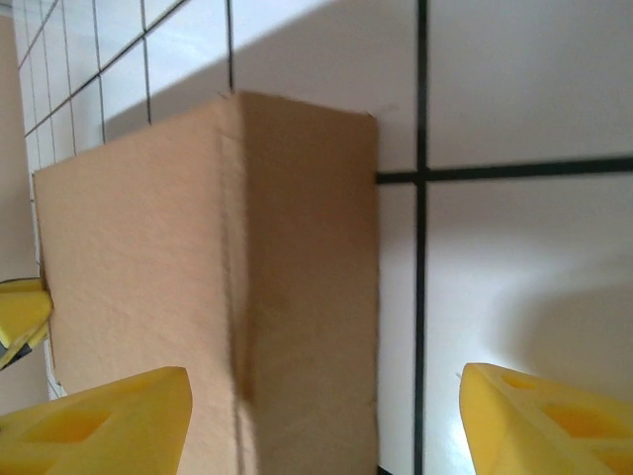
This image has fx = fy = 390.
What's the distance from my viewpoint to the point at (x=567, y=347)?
About 0.089 m

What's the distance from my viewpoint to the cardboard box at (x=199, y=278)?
About 0.108 m

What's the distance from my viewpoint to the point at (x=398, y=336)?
About 0.124 m

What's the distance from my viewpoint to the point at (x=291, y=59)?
About 0.148 m

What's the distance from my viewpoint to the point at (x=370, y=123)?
About 0.121 m

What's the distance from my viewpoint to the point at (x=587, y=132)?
About 0.083 m

